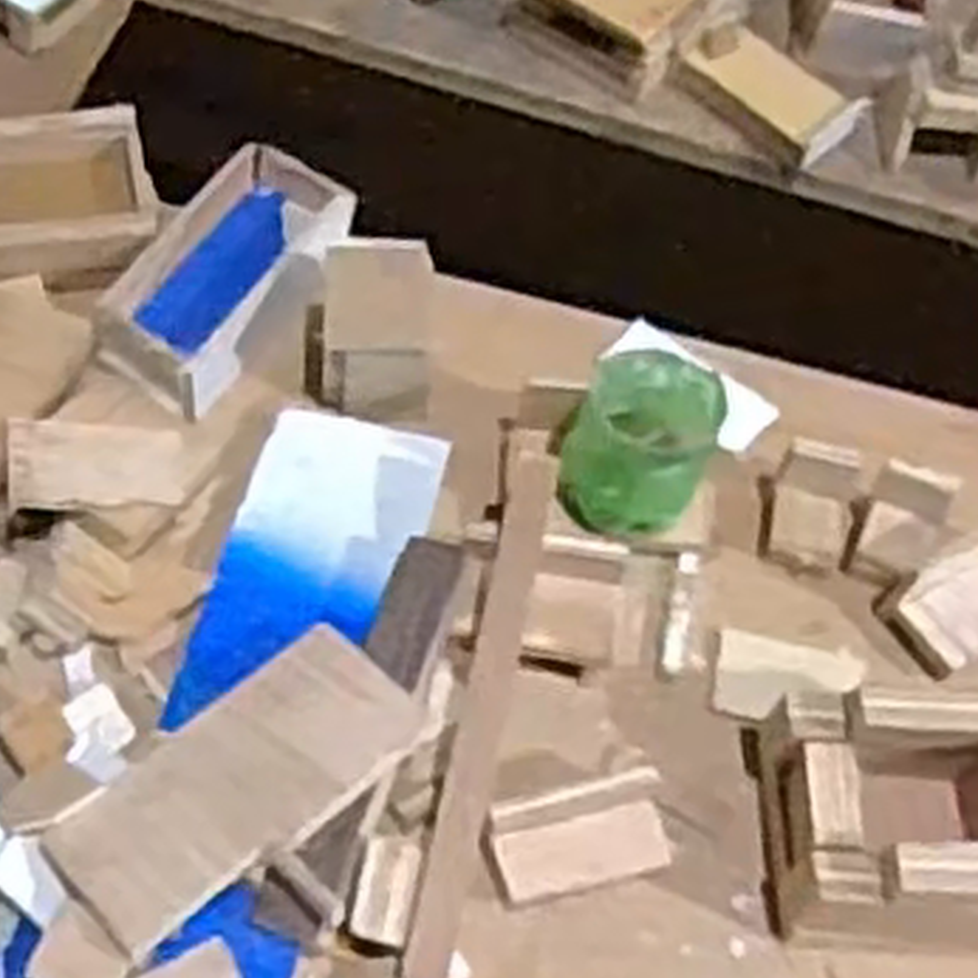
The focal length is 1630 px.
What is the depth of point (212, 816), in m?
0.586
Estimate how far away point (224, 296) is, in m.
0.737
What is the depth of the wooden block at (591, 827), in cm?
60.7
